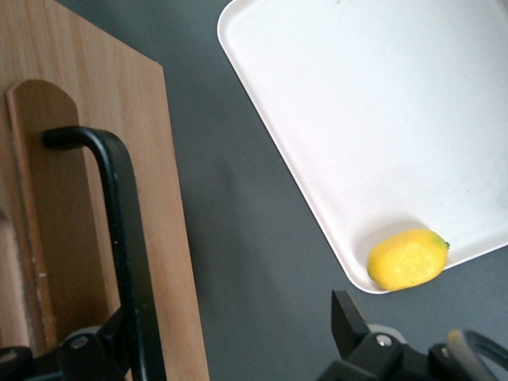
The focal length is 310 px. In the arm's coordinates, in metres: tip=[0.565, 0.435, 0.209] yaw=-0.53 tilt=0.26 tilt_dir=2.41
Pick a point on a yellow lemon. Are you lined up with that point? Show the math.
Yellow lemon: pixel (408, 259)
Going straight down, the gripper lands at: (299, 219)
Offset right in the image ≈ 0.115 m
Offset up in the image ≈ -0.029 m
Image right, in the arm's axes = (cos(yaw), sin(yaw)) = (cos(-0.53), sin(-0.53)) = (0.863, -0.506)
Image up, in the arm's axes = (-sin(yaw), cos(yaw)) = (0.506, 0.863)
Move = offset right · image right + offset up · image up = 0.115 · (0.863, -0.506) + (-0.029) · (0.506, 0.863) = (0.085, -0.083) m
New position = tip + move = (0.565, 0.435) + (0.085, -0.083) = (0.650, 0.352) m
Length of the move = √(0.085² + (-0.083)²) = 0.119 m
Lined up (within 0.02 m)? 0.119 ≥ 0.02, so no
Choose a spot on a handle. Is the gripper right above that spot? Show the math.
Handle: pixel (109, 152)
Going straight down, the gripper lands at: (299, 219)
Offset right in the image ≈ -0.033 m
Offset up in the image ≈ 0.072 m
Image right, in the arm's axes = (cos(yaw), sin(yaw)) = (cos(-0.53), sin(-0.53)) = (0.863, -0.506)
Image up, in the arm's axes = (-sin(yaw), cos(yaw)) = (0.506, 0.863)
Move = offset right · image right + offset up · image up = -0.033 · (0.863, -0.506) + 0.072 · (0.506, 0.863) = (0.008, 0.079) m
New position = tip + move = (0.565, 0.435) + (0.008, 0.079) = (0.573, 0.514) m
Length of the move = √(0.008² + 0.079²) = 0.079 m
Lined up (within 0.02 m)? 0.079 ≥ 0.02, so no
